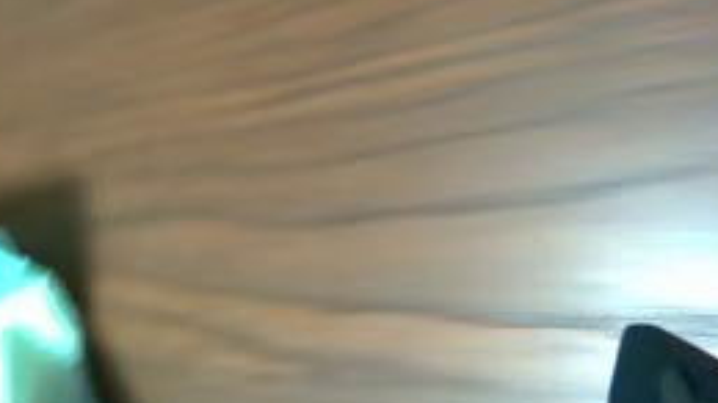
sensor-to-teal pack near 28,390 distance: 12.3 inches
pixel 702,382 camera range: 3.5 inches
pixel 161,211 depth value: 11.2 inches
closer: pixel 208,324 or pixel 689,211: Pixel 689,211
camera depth of pixel 81,6: 10.6 inches
pixel 194,354 z-depth: 11.8 inches
pixel 658,224 depth (from camera): 8.0 inches
